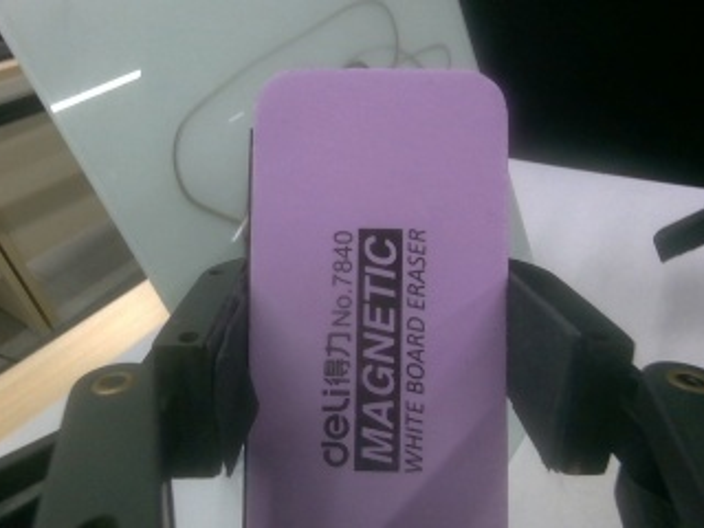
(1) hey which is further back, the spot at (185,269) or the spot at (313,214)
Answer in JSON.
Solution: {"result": "spot at (185,269)"}
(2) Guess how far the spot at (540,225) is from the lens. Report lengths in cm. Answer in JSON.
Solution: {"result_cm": 49.4}
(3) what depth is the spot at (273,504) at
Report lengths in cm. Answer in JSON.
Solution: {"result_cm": 7.7}
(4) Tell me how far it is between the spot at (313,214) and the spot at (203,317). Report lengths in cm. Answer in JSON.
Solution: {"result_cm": 2.5}
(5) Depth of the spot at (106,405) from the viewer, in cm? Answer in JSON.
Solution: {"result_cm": 5.8}
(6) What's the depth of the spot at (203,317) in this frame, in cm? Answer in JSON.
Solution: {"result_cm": 7.1}
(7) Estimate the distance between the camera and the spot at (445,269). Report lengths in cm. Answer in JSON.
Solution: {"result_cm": 8.2}
